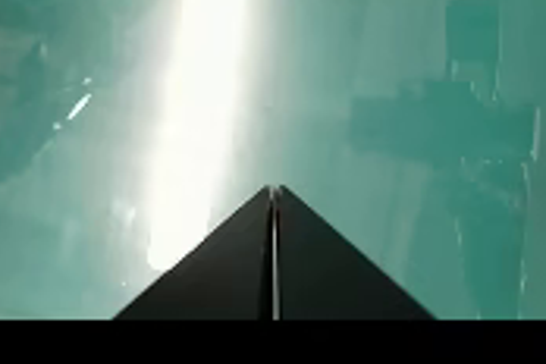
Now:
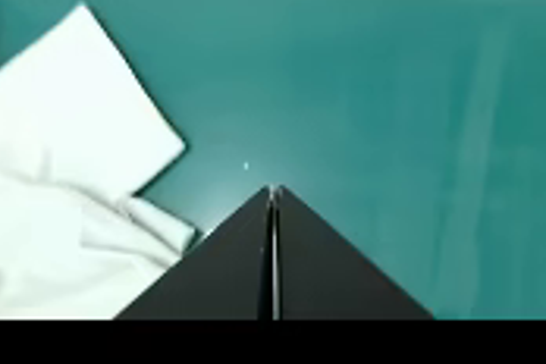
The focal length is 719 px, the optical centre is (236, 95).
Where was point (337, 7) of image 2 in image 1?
out of view
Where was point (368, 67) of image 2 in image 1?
out of view
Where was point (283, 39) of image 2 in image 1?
out of view
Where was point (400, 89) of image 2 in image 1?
out of view
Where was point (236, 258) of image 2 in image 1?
on the gripper
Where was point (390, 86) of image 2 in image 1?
out of view
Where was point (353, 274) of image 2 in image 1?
on the gripper
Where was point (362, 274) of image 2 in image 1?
on the gripper
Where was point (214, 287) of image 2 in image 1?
on the gripper
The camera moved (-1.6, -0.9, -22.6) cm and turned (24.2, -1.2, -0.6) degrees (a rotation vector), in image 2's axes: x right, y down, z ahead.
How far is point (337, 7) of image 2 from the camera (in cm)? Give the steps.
In image 1: out of view, so can't triangulate
Depth by eye ≈ 53.8 cm
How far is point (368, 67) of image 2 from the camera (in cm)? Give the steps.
In image 1: out of view, so can't triangulate
Depth by eye ≈ 52.1 cm
